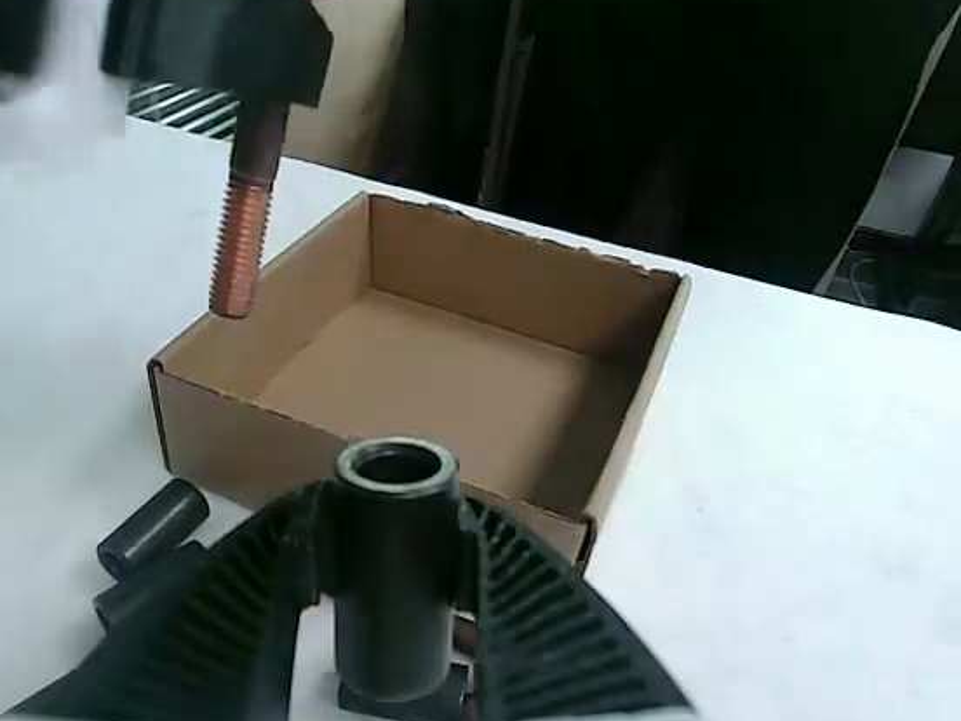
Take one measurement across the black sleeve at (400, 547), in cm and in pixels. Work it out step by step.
Actual span: about 4.3 cm
Edge pixels: (396, 701), (403, 438)
Span in the image = sqrt((403 - 396)^2 + (701 - 438)^2) = 263 px
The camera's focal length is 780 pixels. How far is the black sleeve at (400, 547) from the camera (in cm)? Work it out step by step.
Depth = focal length * actual span / span in the image = 780 * 4.3 / 263 = 12.8 cm
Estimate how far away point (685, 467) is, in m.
0.314
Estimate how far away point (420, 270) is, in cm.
37.9
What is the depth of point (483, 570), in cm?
10.9
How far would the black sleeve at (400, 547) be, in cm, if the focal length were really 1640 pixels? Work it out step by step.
Depth = focal length * actual span / span in the image = 1640 * 4.3 / 263 = 26.8 cm
